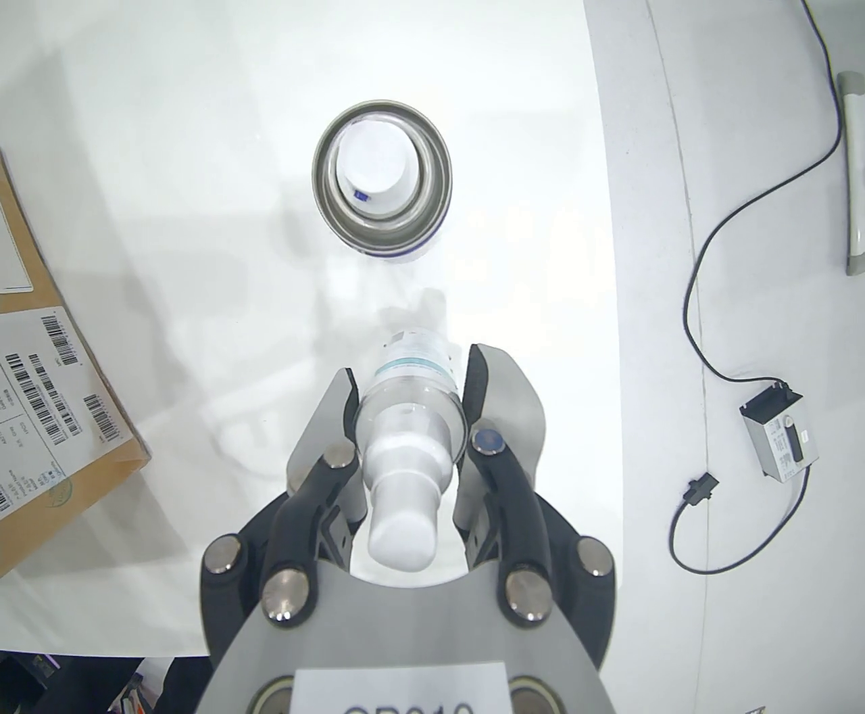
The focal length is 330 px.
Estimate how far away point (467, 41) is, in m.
0.166
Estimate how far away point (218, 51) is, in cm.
16.7
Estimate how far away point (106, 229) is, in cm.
19.4
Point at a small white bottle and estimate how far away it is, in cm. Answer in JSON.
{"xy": [413, 430], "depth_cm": 8.3}
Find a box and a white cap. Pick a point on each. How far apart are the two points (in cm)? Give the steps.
Box: at (67, 439), depth ≈ 18.7 cm
White cap: at (376, 157), depth ≈ 8.9 cm
Difference across the image ≈ 22.5 cm
Depth difference = 18.7 − 8.9 = 9.8 cm
Straight-line distance = √(difference across the image² + depth difference²) = √(22.5² + 9.8²) = 24.5 cm
